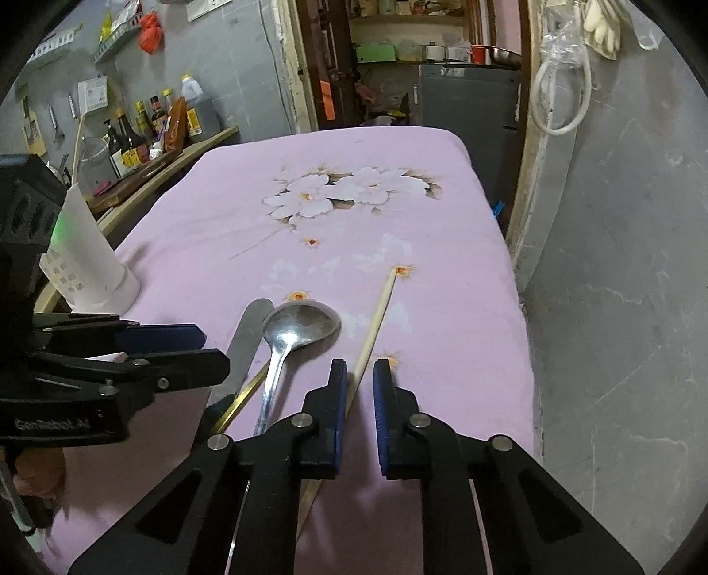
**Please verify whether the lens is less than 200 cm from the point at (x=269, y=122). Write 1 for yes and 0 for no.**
1

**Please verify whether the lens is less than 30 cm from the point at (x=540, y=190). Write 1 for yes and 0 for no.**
0

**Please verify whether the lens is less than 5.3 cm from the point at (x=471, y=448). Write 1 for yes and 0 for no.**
0

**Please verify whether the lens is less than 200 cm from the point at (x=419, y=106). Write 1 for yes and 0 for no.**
1

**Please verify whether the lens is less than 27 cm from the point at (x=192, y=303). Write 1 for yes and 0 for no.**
1

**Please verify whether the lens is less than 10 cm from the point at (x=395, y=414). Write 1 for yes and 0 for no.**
1

